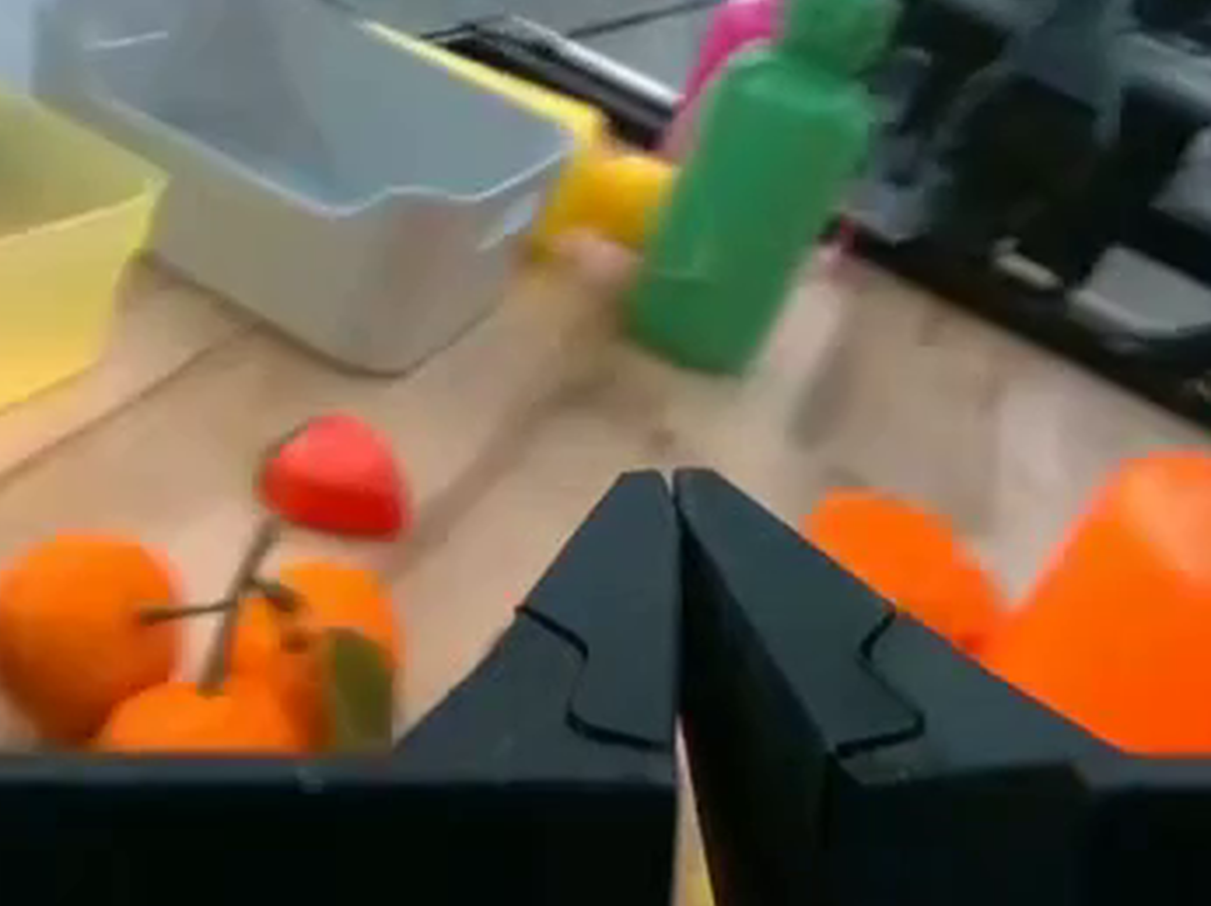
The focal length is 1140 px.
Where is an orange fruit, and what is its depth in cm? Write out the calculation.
Pixel: (75, 652)
Edge pixels: (27, 552), (131, 693)
Span in the image = sqrt((131 - 27)^2 + (693 - 552)^2) = 175 px
Real span ≈ 3.9 cm
Depth = focal length * real span / span in the image = 1140 * 3.9 / 175 = 25.4 cm
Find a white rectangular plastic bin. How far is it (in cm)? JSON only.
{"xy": [386, 131], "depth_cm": 52.3}
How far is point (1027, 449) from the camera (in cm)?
57.8
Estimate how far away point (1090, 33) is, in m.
0.67
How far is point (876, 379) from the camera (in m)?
0.59
